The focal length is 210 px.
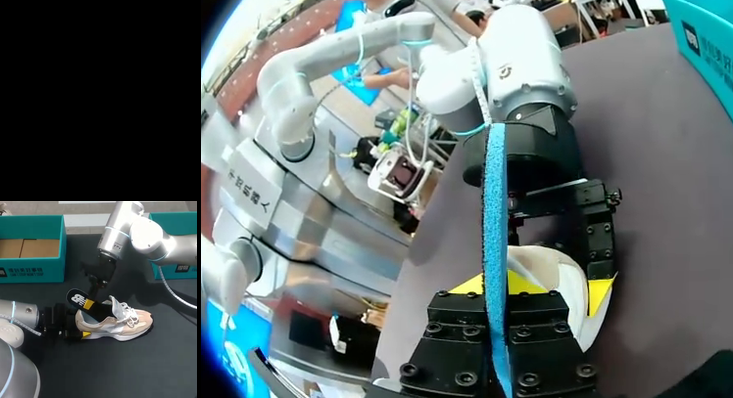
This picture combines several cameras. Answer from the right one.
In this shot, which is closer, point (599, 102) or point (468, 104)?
point (468, 104)

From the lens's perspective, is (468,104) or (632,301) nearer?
(632,301)

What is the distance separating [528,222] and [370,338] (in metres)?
2.162

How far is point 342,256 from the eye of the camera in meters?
0.601

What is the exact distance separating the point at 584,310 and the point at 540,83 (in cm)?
19.1

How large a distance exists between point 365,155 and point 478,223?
218.1cm

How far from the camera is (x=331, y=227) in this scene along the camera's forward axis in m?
0.593

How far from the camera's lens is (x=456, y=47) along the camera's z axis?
0.699 metres

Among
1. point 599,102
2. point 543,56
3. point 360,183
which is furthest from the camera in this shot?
point 360,183

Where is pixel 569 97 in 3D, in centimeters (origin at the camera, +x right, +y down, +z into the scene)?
(9.7, -10.1, 16.6)

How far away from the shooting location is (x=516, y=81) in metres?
0.167

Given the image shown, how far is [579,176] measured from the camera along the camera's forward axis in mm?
149

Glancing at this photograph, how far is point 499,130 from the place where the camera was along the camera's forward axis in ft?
0.274

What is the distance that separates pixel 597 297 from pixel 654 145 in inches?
8.01

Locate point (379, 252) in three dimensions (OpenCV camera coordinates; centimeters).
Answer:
(-33.1, 19.4, 70.7)

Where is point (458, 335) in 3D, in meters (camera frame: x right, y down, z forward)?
(-0.005, 0.053, 0.068)

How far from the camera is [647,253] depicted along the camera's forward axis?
0.136 meters

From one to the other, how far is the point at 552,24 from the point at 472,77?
7.595 ft

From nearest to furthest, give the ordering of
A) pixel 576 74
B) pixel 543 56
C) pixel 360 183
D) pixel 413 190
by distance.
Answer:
pixel 543 56
pixel 576 74
pixel 413 190
pixel 360 183

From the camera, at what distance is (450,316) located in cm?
7.6

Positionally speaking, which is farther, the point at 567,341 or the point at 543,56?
the point at 543,56

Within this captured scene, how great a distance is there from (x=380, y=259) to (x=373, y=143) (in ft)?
5.762

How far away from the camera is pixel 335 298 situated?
1612 millimetres
